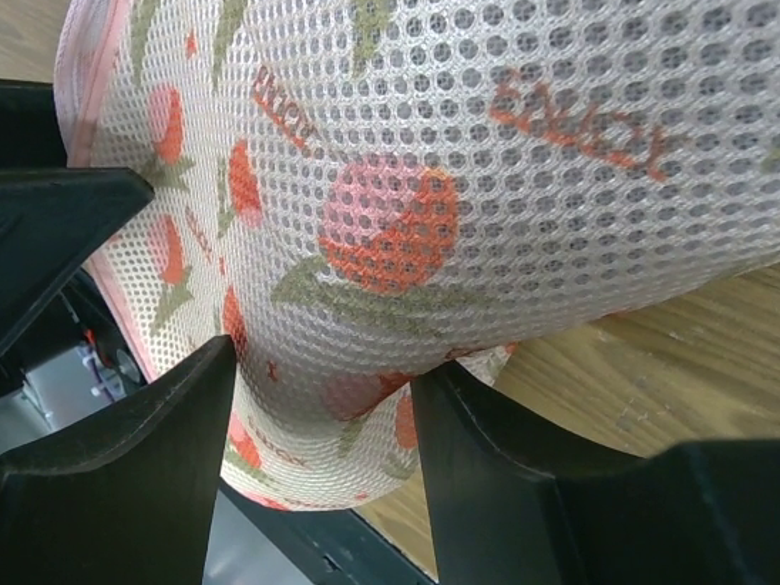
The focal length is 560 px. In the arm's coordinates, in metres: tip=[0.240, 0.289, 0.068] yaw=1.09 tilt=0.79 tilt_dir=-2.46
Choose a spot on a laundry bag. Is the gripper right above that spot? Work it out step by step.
Laundry bag: pixel (426, 150)
Going straight down, the gripper lands at: (319, 348)
Error right in the picture ≈ 0.038 m
Error up in the picture ≈ 0.070 m
Picture right, in the arm's axes = (cos(yaw), sin(yaw)) = (cos(1.09), sin(1.09)) = (0.462, 0.887)
Picture up, in the arm's axes = (-sin(yaw), cos(yaw)) = (-0.887, 0.462)
Move = error right · picture right + error up · picture up = 0.038 · (0.462, 0.887) + 0.070 · (-0.887, 0.462) = (-0.045, 0.066) m
Target = tip + move = (0.240, 0.289) + (-0.045, 0.066) = (0.195, 0.355) m
Distance to move = √((-0.045)² + 0.066²) = 0.080 m
Lined up (within 0.02 m)? 0.080 ≥ 0.02, so no
